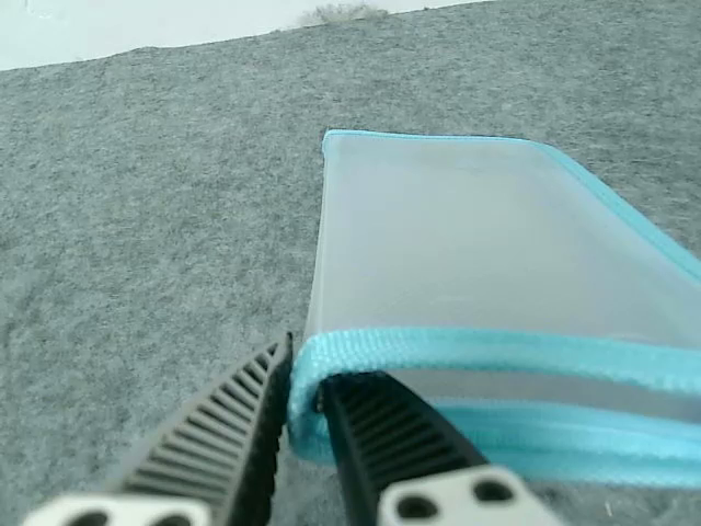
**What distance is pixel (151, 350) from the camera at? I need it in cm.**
~22.6 centimeters.

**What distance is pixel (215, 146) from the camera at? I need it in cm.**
~31.9 centimeters.

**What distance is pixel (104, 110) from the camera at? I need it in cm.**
~35.2 centimeters.

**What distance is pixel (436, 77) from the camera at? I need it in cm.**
~35.8 centimeters.

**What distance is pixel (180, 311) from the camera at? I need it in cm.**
~23.7 centimeters.

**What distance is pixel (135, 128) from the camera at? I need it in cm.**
~33.5 centimeters.

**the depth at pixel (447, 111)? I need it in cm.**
~33.0 centimeters.

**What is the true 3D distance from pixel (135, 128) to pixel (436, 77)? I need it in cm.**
~21.3 centimeters.

